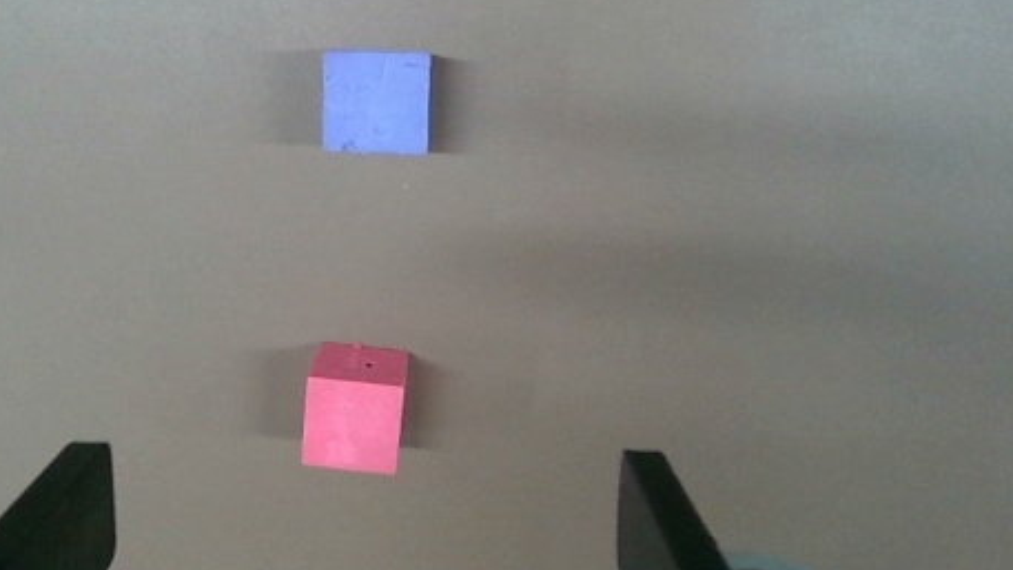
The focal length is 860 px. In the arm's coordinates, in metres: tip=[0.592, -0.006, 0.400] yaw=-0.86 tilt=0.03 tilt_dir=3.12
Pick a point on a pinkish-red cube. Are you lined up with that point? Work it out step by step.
Pinkish-red cube: at (357, 380)
Going straight down, the gripper lands at: (421, 197)
Gap right in the image: about -0.039 m
Gap up in the image: about -0.105 m
Image right, in the arm's axes = (cos(yaw), sin(yaw)) = (cos(-0.86), sin(-0.86)) = (0.652, -0.758)
Image up, in the arm's axes = (-sin(yaw), cos(yaw)) = (0.758, 0.652)
Move = gap right * image right + gap up * image up = -0.039 * (0.652, -0.758) + (-0.105) * (0.758, 0.652) = (-0.105, -0.039) m
Target = tip + move = (0.592, -0.006) + (-0.105, -0.039) = (0.487, -0.045) m
Length of the move = sqrt((-0.105)^2 + (-0.039)^2) = 0.112 m
Lined up (within 0.02 m)? 0.112 >= 0.02, so no
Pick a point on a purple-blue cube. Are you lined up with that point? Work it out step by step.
Purple-blue cube: at (377, 92)
Going straight down, the gripper lands at: (421, 197)
Gap right in the image: about -0.022 m
Gap up in the image: about 0.071 m
Image right, in the arm's axes = (cos(yaw), sin(yaw)) = (cos(-0.86), sin(-0.86)) = (0.652, -0.758)
Image up, in the arm's axes = (-sin(yaw), cos(yaw)) = (0.758, 0.652)
Move = gap right * image right + gap up * image up = -0.022 * (0.652, -0.758) + 0.071 * (0.758, 0.652) = (0.039, 0.063) m
Target = tip + move = (0.592, -0.006) + (0.039, 0.063) = (0.631, 0.057) m
Length of the move = sqrt(0.039^2 + 0.063^2) = 0.074 m
Lined up (within 0.02 m)? 0.074 >= 0.02, so no
